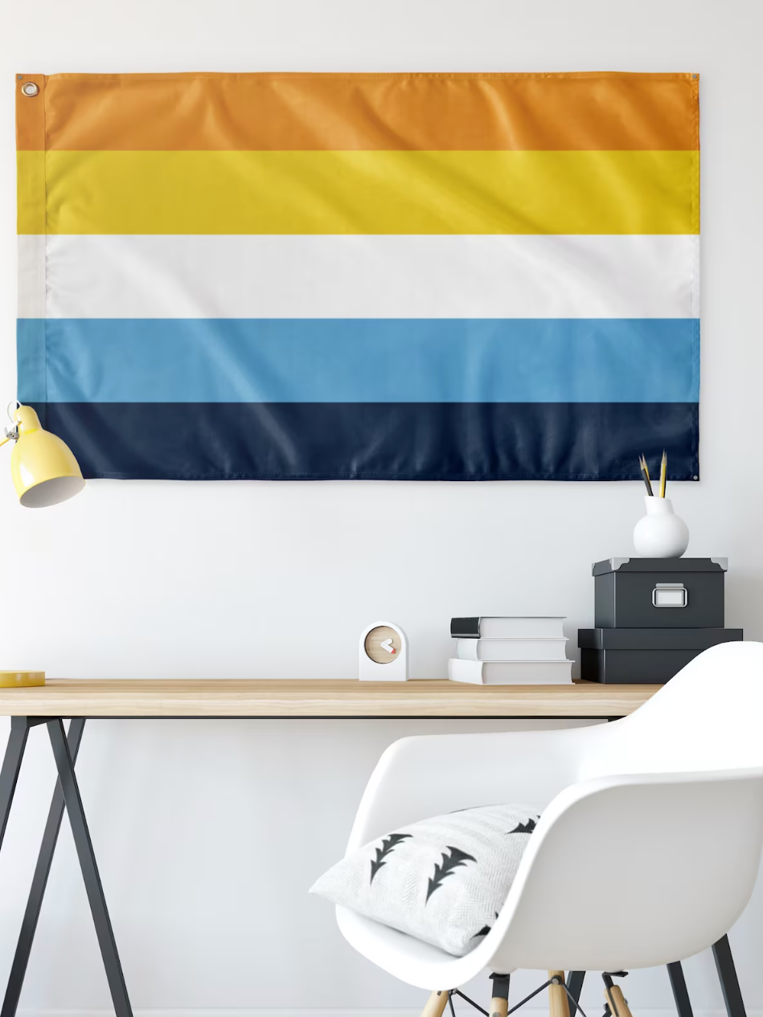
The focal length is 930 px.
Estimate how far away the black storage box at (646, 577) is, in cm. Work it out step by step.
Edge pixels: (595, 592), (723, 592)
Actual size ~ 23.7 cm
Size in the image = 723 - 595 = 128 px
Depth = focal length * actual size / size in the image = 930 * 23.7 / 128 = 172.2 cm
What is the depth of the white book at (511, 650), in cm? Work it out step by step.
Edge pixels: (455, 649), (565, 649)
Actual size ~ 20.3 cm
Size in the image = 565 - 455 = 110 px
Depth = focal length * actual size / size in the image = 930 * 20.3 / 110 = 171.6 cm
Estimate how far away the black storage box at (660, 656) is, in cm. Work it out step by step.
Edge pixels: (577, 638), (742, 638)
Actual size ~ 30.0 cm
Size in the image = 742 - 577 = 165 px
Depth = focal length * actual size / size in the image = 930 * 30.0 / 165 = 169.1 cm
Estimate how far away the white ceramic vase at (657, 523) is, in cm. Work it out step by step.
Edge pixels: (660, 496), (660, 558)
Actual size ~ 11.7 cm
Size in the image = 558 - 496 = 62 px
Depth = focal length * actual size / size in the image = 930 * 11.7 / 62 = 175.5 cm
